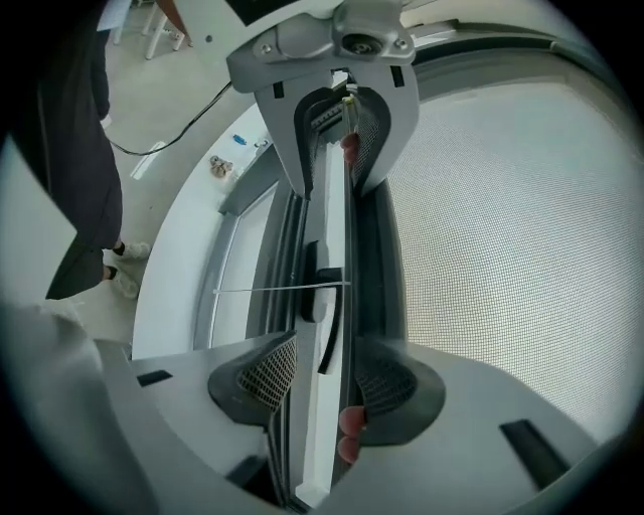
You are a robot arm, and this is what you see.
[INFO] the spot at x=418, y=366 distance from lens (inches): 1.9
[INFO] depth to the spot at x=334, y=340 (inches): 6.0
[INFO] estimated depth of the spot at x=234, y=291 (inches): 21.1
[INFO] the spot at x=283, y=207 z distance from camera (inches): 10.0
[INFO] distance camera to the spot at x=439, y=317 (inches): 5.1
